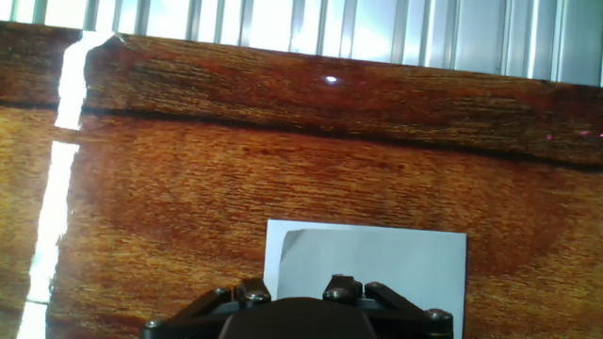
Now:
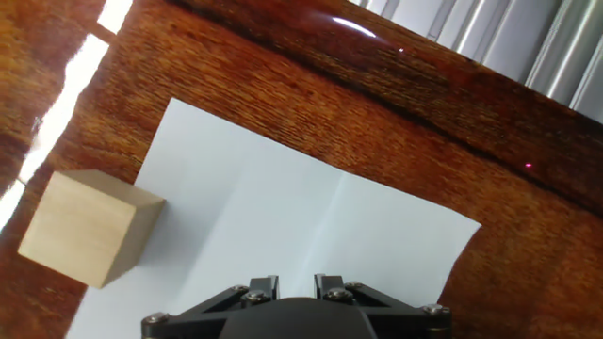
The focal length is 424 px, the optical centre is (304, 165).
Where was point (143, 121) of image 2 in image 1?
[248, 252]
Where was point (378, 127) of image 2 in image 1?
[480, 177]
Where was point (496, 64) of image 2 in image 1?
[570, 76]
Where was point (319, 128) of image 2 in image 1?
[423, 198]
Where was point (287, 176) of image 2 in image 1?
[410, 257]
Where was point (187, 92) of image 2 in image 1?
[281, 209]
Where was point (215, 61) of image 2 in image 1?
[297, 169]
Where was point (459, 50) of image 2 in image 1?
[530, 73]
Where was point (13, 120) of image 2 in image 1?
[117, 298]
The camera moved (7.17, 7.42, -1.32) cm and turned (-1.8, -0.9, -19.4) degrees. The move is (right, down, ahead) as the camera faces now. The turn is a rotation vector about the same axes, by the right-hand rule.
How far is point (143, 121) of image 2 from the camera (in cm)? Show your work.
Same point in image 1: (248, 252)
Lens distortion: small
With the camera's turn undone = (248, 252) rotated by (1.8, 0.9, 19.4) degrees = (232, 216)
Parallax in y = 216 - 121 = 95 px
Pixels from centre = 216 - 165 = 51 px
Depth = (focal length × move down - pixels from centre × move ahead) / parallax = (424 × 7.42 - 51 × (-1.32)) / 95 = (3146.08 - (-67.32)) / 95 = 3213.4 / 95 = 33.8 cm
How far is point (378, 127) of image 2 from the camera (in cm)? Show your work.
Same point in image 1: (480, 177)
Lens distortion: small
With the camera's turn undone = (480, 177) rotated by (1.8, 0.9, 19.4) degrees = (475, 223)
Parallax in x = 475 - 378 = 97 px
Pixels from centre = 475 - 304 = 171 px
Depth = (focal length × move right - pixels from centre × move ahead) / parallax = (424 × 7.17 - 171 × (-1.32)) / 97 = (3040.08 - (-225.72)) / 97 = 3265.8 / 97 = 33.7 cm
